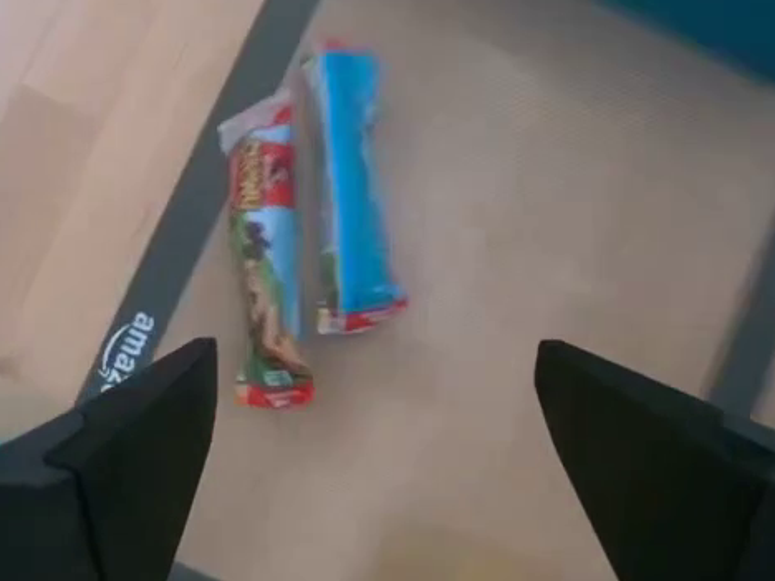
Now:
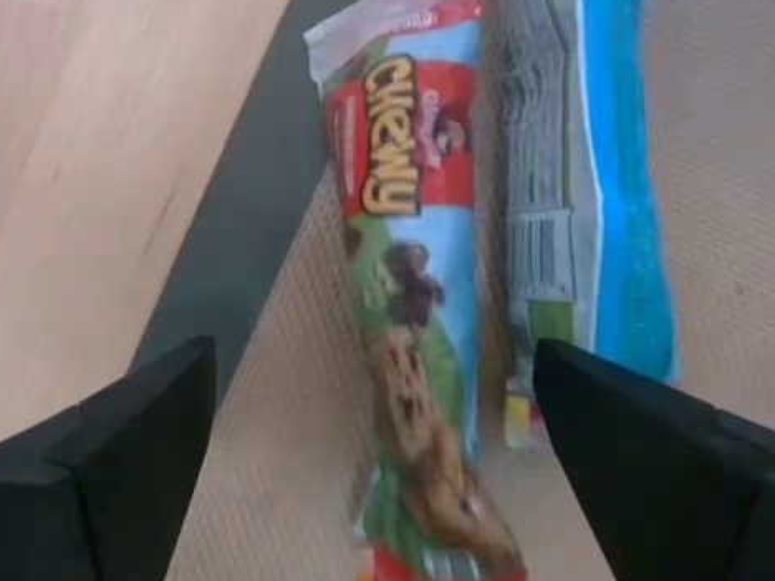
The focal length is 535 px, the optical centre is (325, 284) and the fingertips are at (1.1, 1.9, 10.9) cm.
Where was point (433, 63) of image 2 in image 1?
[270, 142]
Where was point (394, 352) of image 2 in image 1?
[248, 272]
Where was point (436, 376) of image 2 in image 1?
[265, 281]
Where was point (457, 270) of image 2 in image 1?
[278, 235]
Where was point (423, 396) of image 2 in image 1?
[258, 290]
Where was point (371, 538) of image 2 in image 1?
[247, 380]
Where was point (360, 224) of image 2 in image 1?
[235, 215]
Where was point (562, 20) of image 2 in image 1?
[322, 122]
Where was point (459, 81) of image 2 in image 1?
[282, 150]
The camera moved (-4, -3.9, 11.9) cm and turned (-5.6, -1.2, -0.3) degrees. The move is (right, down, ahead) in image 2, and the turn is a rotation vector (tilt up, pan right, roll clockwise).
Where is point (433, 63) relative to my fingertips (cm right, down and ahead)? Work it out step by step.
In image 1: (270, 142)
Lens distortion: small
Corrected for the turn = (270, 142) rotated by (5.6, 1.2, 0.3) degrees = (281, 84)
Shift in x = 281 − 433 = -152 px
Pixels from centre = 281 − 325 = -44 px
Depth = (focal length × move right − pixels from centre × move ahead) / shift = (535 × (-4) − (-44) × 11.9) / (-152) = (-2140 − (-523.6)) / (-152) = -1616.4 / (-152) = 10.6 cm
Right of the camera = (x − centre x) × depth / focal length = (433 − 325) × 10.6 / 535 = 2.1 cm
Down from the camera = (y − centre y) × depth / focal length = (63 − 284) × 10.6 / 535 = -4.4 cm
From the fingertips = (right, down, depth) − fingertips = (2.1, -4.4, 10.6) − (1.1, 1.9, 10.9) = (1.0, -6.3, -0.3) cm
Between the fingers? no
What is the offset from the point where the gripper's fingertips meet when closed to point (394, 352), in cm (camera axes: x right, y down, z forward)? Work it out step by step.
In image 1: (248, 272)
Lens distortion: small
Corrected for the turn = (248, 272) rotated by (5.6, 1.2, 0.3) degrees = (259, 219)
Shift in x = 259 − 394 = -135 px
Pixels from centre = 259 − 325 = -66 px
Depth = (focal length × move right − pixels from centre × move ahead) / shift = (535 × (-4) − (-66) × 11.9) / (-135) = (-2140 − (-785.4)) / (-135) = -1354.6 / (-135) = 10.0 cm
Right of the camera = (x − centre x) × depth / focal length = (394 − 325) × 10.0 / 535 = 1.3 cm
Down from the camera = (y − centre y) × depth / focal length = (352 − 284) × 10.0 / 535 = 1.3 cm
From the fingertips = (right, down, depth) − fingertips = (1.3, 1.3, 10.0) − (1.1, 1.9, 10.9) = (0.2, -0.6, -0.9) cm
Between the fingers? yes
